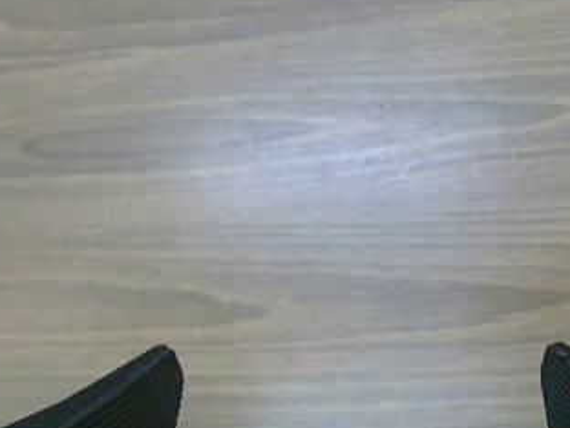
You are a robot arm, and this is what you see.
is pixel [178, 401] closer than 30 centimeters to the camera
(yes/no)
Answer:
yes
Can you estimate how far pixel [178, 401] is from pixel [386, 220]?
Answer:
16.6 centimeters
depth of pixel [386, 220]
Answer:
29.9 centimeters
From where this photo was taken, how far away is pixel [225, 224]?
Answer:
33.1 centimeters
Pick the farther one: pixel [73, 227] or pixel [289, 26].
Answer:
pixel [73, 227]
Along the viewing direction, how far away is pixel [503, 0]?
Answer:
27.4 centimeters
